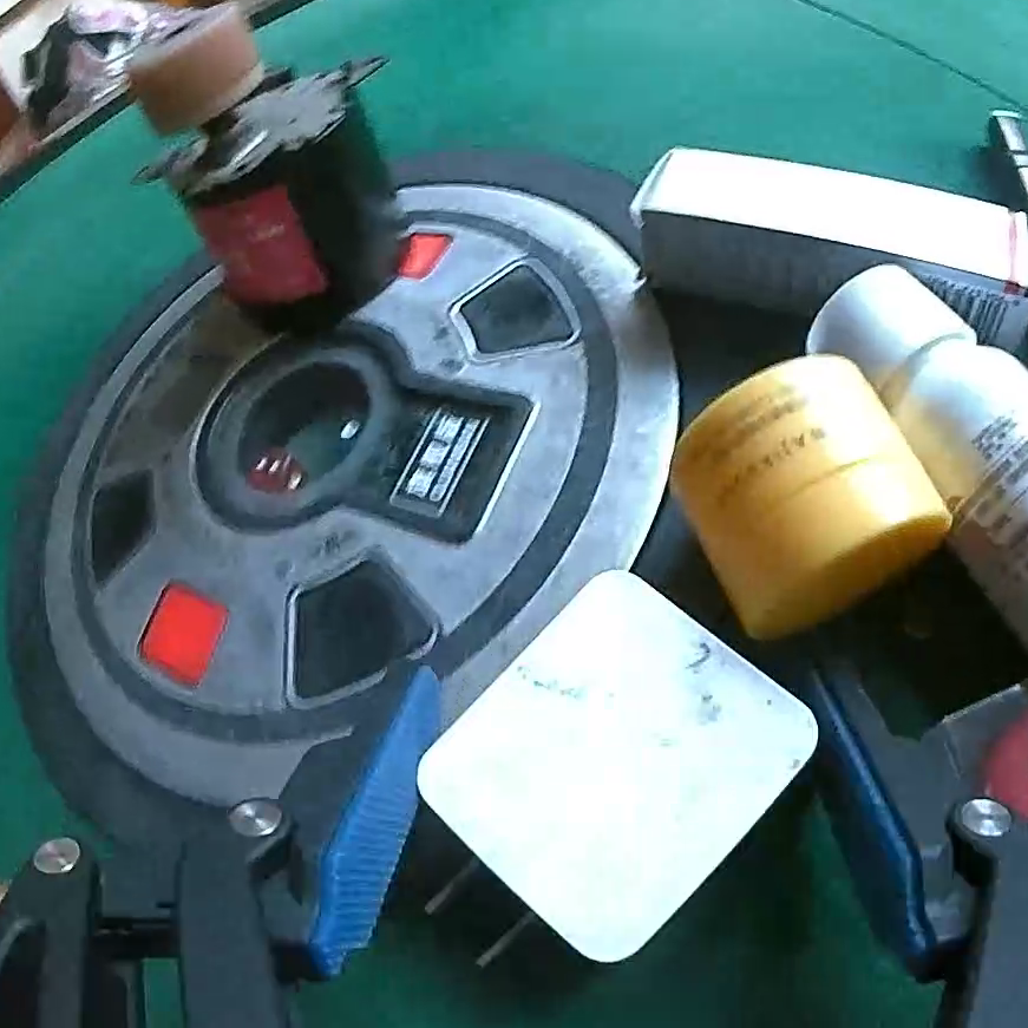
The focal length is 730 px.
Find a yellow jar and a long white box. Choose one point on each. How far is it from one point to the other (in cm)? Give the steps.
Yellow jar: pixel (807, 492), depth ≈ 10.6 cm
Long white box: pixel (837, 244), depth ≈ 14.8 cm
Gap in the image plane ≈ 5.7 cm
Depth gap = 14.8 - 10.6 = 4.2 cm
Straight-line distance = √(gap in the image plane² + depth gap²) = √(5.7² + 4.2²) = 7.1 cm
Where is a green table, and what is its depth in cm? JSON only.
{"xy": [506, 44], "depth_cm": 28.1}
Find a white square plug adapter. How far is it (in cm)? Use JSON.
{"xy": [619, 781], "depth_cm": 9.6}
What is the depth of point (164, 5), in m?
1.188
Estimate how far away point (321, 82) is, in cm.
16.8
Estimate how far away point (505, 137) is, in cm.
23.6
